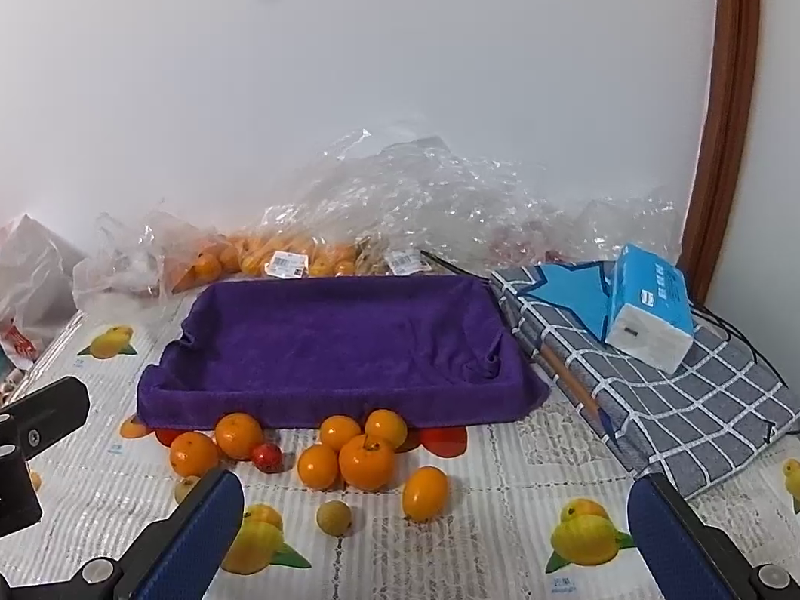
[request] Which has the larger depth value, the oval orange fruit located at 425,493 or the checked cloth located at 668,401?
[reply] checked cloth
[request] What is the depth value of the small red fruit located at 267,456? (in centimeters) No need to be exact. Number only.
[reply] 34
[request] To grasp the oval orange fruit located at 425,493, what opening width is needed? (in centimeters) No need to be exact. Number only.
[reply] 3
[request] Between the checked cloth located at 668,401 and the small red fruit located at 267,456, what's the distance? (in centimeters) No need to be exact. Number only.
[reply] 36
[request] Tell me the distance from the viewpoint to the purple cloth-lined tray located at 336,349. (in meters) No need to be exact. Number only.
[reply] 0.48
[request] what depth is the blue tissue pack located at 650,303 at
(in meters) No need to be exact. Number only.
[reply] 0.44
